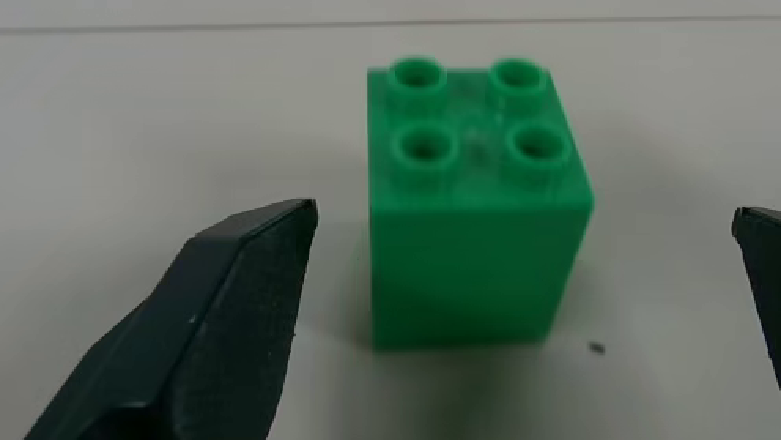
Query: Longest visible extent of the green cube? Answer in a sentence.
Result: I make the green cube about 0.048m.
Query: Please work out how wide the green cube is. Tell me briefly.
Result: Just about 0.032m.
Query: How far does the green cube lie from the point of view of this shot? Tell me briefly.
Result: 0.090m.
